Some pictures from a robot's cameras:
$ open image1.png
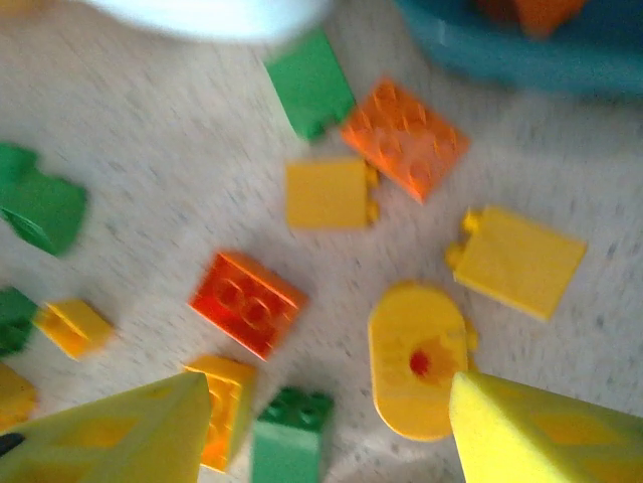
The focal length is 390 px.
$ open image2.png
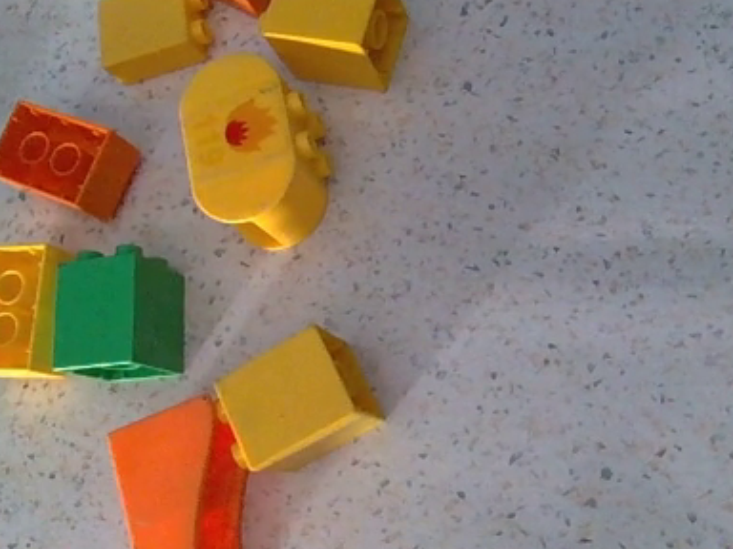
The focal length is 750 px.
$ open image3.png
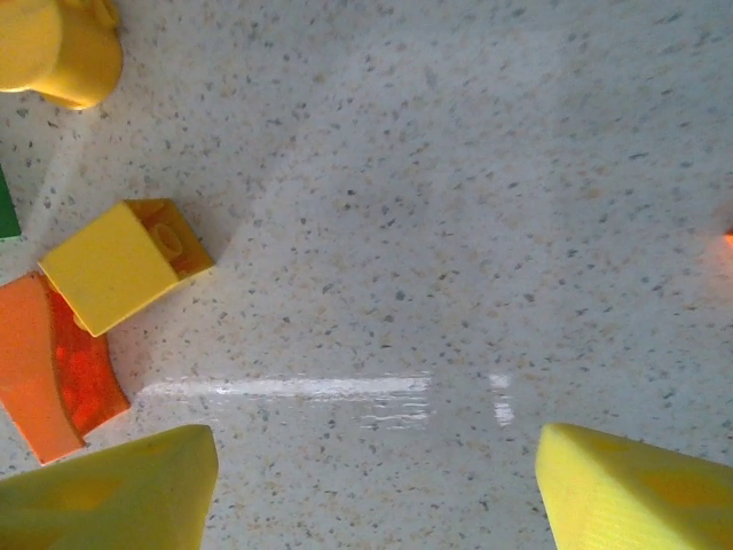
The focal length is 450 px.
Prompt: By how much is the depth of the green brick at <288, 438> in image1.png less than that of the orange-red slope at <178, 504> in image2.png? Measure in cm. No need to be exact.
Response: 6

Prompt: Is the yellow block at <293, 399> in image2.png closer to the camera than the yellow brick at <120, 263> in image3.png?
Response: No

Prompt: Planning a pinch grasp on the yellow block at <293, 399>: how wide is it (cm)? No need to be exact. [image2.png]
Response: 4

